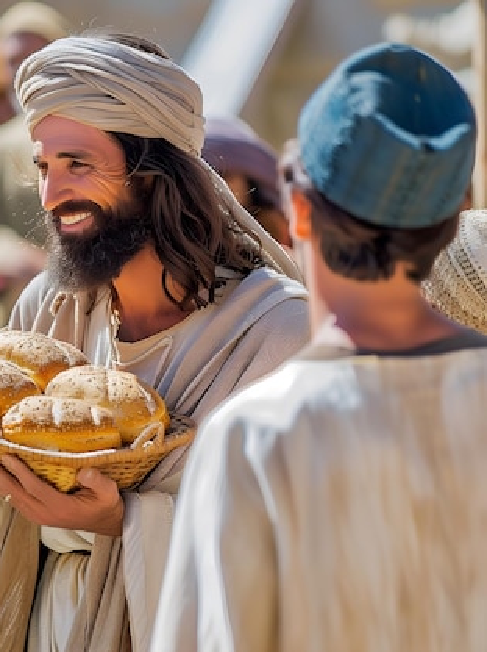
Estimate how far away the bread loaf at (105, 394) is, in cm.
372.3
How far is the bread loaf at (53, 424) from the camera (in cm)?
364.3
